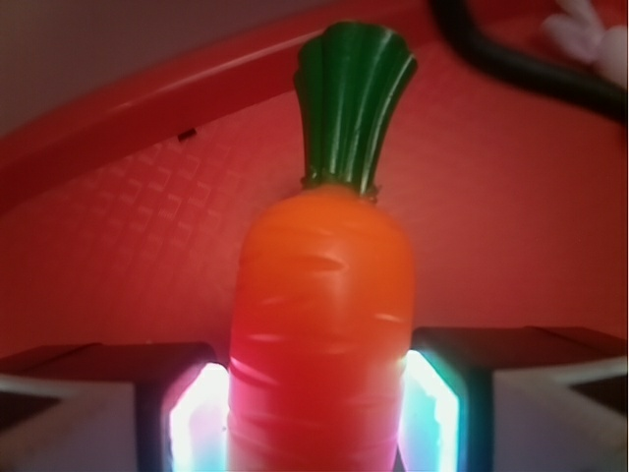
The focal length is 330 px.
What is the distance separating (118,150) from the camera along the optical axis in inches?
4.57

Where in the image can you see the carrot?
(319, 333)

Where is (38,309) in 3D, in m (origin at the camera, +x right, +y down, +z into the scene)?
(-0.095, 0.025, 0.111)

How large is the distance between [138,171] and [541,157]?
155 millimetres

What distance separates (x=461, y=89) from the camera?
0.407 ft

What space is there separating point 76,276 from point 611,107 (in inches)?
9.01

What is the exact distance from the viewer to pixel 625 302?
0.115m

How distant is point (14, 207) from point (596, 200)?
8.99 inches

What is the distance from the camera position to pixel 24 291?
0.111m

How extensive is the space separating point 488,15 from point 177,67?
0.126m

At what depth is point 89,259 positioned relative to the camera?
0.114 metres

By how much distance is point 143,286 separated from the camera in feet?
0.371

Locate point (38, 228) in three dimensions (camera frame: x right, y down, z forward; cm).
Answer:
(-9.7, -0.5, 11.4)

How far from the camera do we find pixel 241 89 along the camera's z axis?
0.379 ft

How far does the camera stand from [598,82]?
124 mm
